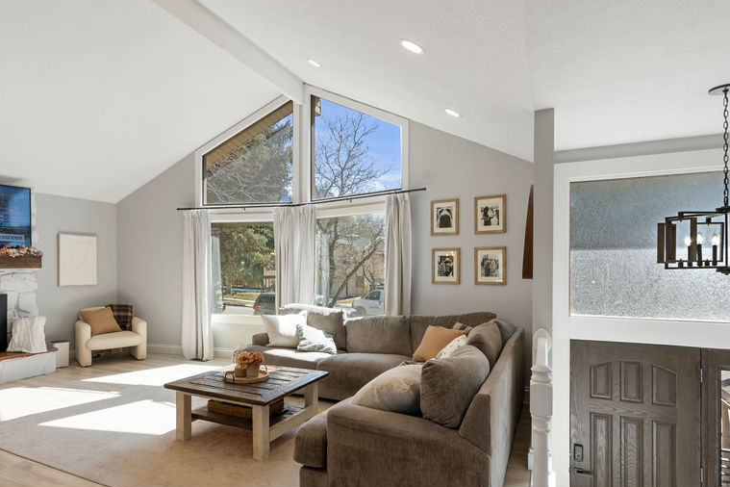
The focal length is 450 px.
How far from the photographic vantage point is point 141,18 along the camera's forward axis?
4188 millimetres

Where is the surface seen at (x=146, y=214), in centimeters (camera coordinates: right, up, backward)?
(-352, 47, -702)

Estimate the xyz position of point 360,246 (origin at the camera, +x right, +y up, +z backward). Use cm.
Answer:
(-9, -5, -583)

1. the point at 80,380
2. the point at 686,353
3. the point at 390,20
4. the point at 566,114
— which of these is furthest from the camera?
the point at 80,380

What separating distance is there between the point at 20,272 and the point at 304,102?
4432 millimetres

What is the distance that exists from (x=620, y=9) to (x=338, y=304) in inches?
185

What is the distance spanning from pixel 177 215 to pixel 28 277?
85.1 inches

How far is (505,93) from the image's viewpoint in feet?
9.53

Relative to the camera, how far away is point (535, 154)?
121 inches

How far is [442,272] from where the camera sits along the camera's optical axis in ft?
17.5

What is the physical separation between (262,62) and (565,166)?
345 cm

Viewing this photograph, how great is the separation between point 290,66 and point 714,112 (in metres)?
3.93

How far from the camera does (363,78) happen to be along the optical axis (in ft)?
13.3

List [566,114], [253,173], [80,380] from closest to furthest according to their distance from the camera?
[566,114] < [80,380] < [253,173]

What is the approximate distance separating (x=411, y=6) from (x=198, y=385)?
9.63ft

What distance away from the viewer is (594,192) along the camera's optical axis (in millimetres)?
4515

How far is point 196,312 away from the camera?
645 cm

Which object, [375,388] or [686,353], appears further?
[686,353]

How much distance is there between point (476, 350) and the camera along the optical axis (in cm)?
288

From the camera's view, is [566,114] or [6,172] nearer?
[566,114]

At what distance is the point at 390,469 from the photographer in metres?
2.29

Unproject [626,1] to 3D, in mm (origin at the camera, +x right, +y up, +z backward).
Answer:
(895, 835, -1704)

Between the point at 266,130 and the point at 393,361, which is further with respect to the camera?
the point at 266,130
